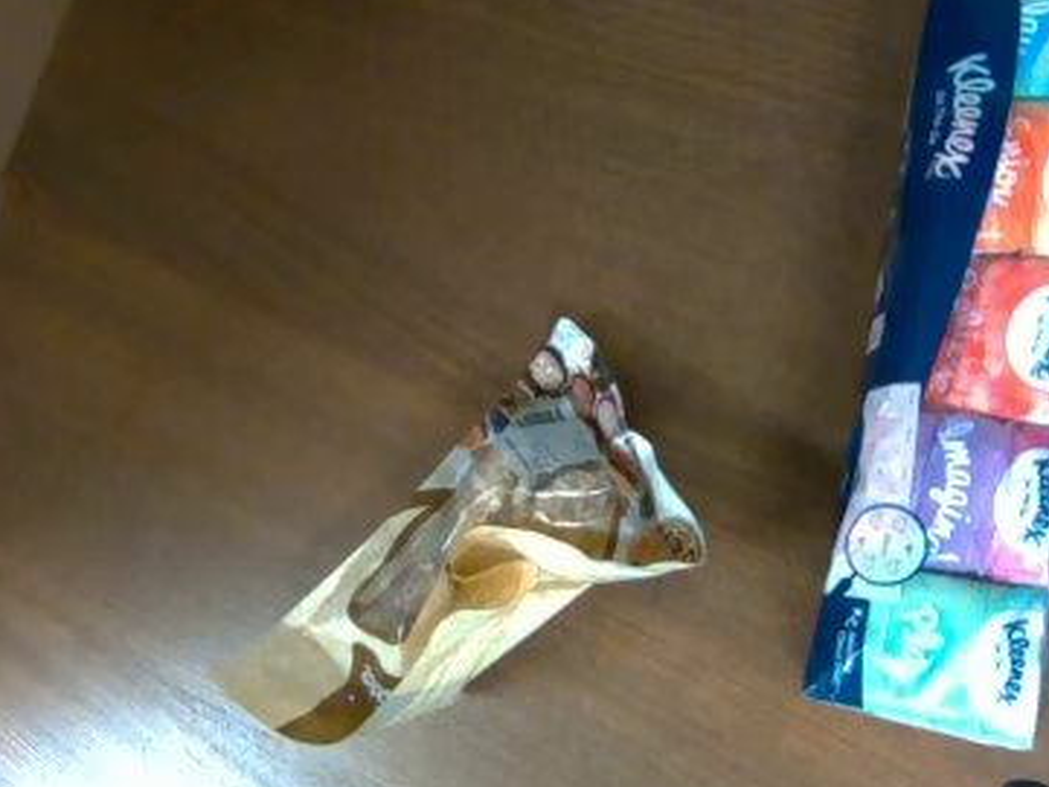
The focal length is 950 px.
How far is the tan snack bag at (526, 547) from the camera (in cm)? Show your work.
Physical span ~ 17.2 cm
Endpoints: (336, 741), (635, 437)
Span in pixels = sqrt((635 - 336)**2 + (741 - 437)**2) = 426 px
Distance = focal length * physical span / span in pixels = 950 * 17.2 / 426 = 38.4 cm
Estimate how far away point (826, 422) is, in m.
0.38
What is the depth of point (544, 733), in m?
0.41
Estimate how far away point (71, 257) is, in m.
0.53
